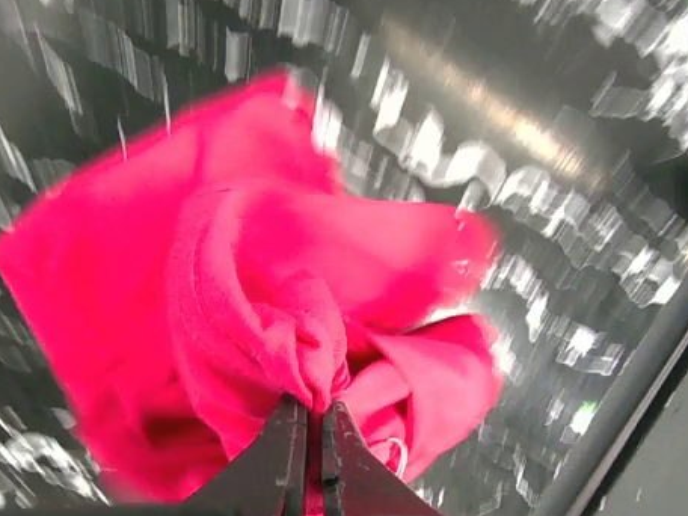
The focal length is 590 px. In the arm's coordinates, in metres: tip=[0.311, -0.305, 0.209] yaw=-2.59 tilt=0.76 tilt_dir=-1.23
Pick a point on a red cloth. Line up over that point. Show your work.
Red cloth: pixel (139, 275)
Spot straight below the gripper: (255, 322)
Error right in the image ≈ -0.047 m
Error up in the image ≈ 0.032 m
Image right, in the arm's axes = (cos(yaw), sin(yaw)) = (cos(-2.59), sin(-2.59)) = (-0.852, -0.524)
Image up, in the arm's axes = (-sin(yaw), cos(yaw)) = (0.524, -0.852)
Move = error right × image right + error up × image up = -0.047 × (-0.852, -0.524) + 0.032 × (0.524, -0.852) = (0.057, -0.003) m
Goal = tip + move = (0.311, -0.305) + (0.057, -0.003) = (0.368, -0.308) m
Length of the move = √(0.057² + (-0.003)²) = 0.057 m
Already lined up (within 0.02 m)? 0.057 ≥ 0.02, so no
